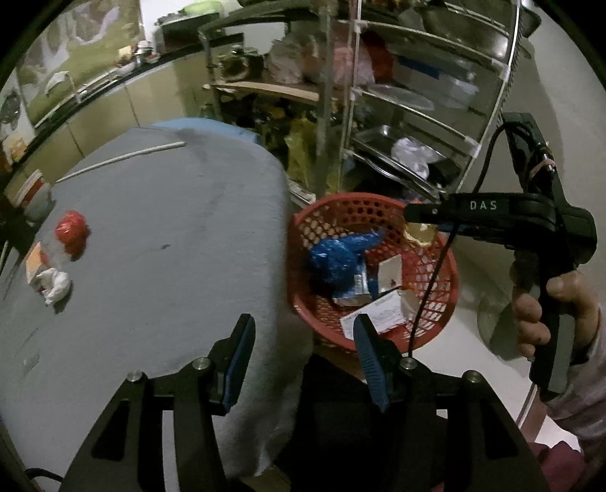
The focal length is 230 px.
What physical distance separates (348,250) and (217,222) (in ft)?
0.614

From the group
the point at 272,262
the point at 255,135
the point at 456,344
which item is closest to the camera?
the point at 272,262

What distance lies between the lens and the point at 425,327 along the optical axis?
0.251 meters

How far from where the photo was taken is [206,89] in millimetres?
1176

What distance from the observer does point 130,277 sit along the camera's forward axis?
20.8 centimetres

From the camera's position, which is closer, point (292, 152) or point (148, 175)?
point (148, 175)

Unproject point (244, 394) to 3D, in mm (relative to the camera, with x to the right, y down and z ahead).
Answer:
(-45, 104, 153)

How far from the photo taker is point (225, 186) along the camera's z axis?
10.96 inches

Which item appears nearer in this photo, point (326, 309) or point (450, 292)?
point (450, 292)

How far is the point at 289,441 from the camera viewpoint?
0.176m

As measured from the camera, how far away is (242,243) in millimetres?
228

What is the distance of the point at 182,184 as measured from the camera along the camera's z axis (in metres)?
0.290

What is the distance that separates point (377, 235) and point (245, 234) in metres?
0.229

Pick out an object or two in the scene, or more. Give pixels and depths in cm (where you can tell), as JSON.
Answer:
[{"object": "blue bag", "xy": [337, 257], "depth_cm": 32.7}, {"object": "crumpled white tissue", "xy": [55, 286]}, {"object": "white straw", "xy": [121, 157], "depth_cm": 36.6}, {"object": "orange-white packet", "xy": [34, 265]}, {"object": "metal rack", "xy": [417, 114], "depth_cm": 38.0}, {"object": "red mesh basket", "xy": [314, 212]}]

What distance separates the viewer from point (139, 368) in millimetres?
157

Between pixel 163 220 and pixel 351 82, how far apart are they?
1.646 ft

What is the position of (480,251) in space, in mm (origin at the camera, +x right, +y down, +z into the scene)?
(841, -39, 860)

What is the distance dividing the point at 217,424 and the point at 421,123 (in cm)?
102.8
